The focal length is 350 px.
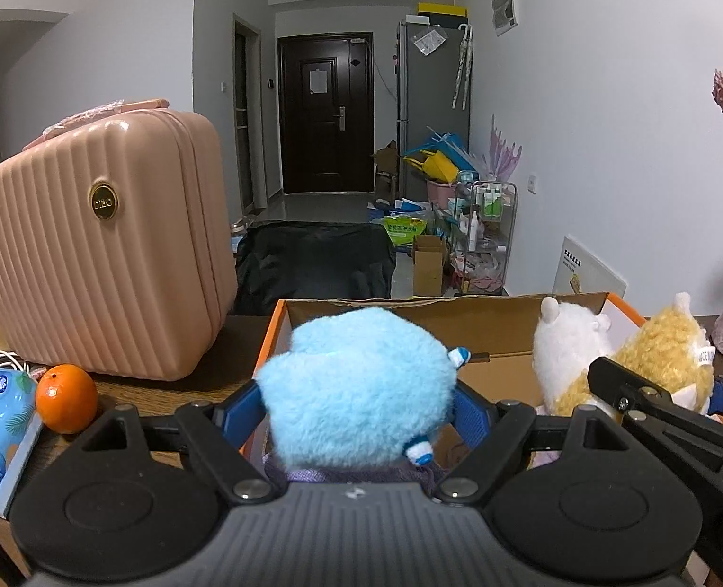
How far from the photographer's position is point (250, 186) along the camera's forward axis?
3.575 m

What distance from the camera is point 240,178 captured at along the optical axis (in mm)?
3237

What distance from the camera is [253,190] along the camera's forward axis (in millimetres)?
3664

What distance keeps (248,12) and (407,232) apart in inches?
111.46

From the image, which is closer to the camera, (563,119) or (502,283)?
(563,119)

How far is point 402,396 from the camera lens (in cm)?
12.2

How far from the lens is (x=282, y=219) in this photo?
3562 millimetres

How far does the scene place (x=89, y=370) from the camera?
0.271 meters

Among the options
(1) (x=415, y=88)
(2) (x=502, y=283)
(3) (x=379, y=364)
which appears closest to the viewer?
(3) (x=379, y=364)

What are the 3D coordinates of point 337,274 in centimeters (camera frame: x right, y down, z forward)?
(-7.3, -5.9, 106.7)

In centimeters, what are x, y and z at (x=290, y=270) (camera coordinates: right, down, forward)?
(-22.1, -7.1, 109.2)

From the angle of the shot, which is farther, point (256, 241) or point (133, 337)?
point (256, 241)

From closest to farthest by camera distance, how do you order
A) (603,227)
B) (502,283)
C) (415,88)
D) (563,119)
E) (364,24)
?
(603,227), (563,119), (502,283), (415,88), (364,24)

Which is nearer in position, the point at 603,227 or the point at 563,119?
the point at 603,227

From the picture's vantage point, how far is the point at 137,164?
19.0cm

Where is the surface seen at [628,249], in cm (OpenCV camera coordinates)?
(79.7, -13.4, 83.1)

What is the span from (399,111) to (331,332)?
2.728 meters

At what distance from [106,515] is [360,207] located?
12.960 feet

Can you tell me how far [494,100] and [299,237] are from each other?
5.489 ft

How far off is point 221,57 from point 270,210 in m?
1.850

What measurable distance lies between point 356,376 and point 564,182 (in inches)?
56.30

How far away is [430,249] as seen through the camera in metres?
1.986

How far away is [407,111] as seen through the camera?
8.032ft
